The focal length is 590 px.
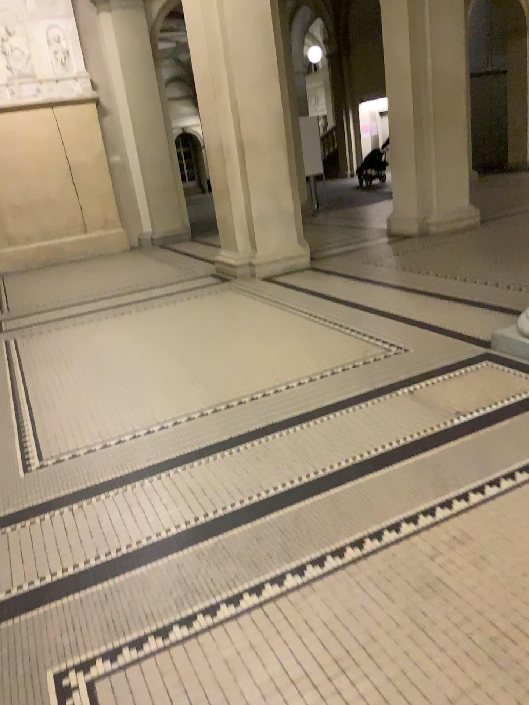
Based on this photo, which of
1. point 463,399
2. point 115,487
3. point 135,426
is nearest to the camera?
point 115,487

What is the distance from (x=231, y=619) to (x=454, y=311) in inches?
131

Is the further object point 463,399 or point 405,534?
point 463,399

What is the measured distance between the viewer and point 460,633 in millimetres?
1651

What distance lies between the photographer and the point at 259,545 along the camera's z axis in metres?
2.14

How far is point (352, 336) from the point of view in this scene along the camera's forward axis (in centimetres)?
429

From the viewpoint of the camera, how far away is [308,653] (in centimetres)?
166

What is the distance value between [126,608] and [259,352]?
2.47 metres

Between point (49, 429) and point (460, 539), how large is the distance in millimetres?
2401

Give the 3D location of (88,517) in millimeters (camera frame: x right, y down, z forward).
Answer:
(-741, 732, 2479)

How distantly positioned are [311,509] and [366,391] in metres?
1.16

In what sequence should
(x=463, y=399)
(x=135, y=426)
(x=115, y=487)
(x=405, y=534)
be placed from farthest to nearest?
(x=135, y=426), (x=463, y=399), (x=115, y=487), (x=405, y=534)

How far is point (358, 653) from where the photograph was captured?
1639 mm

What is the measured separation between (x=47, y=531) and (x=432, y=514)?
155cm

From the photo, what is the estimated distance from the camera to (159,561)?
2.13 meters

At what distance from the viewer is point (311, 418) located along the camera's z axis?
10.2 feet

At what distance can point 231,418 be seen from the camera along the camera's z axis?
127 inches

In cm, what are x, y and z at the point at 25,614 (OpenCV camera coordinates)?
(-79, 90, 195)

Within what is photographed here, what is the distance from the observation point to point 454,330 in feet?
13.6

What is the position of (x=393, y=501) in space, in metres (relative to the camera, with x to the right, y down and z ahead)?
(0.51, 0.61, 2.29)

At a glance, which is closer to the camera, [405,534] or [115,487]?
[405,534]

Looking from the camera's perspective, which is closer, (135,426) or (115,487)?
(115,487)

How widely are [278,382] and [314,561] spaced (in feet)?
5.61
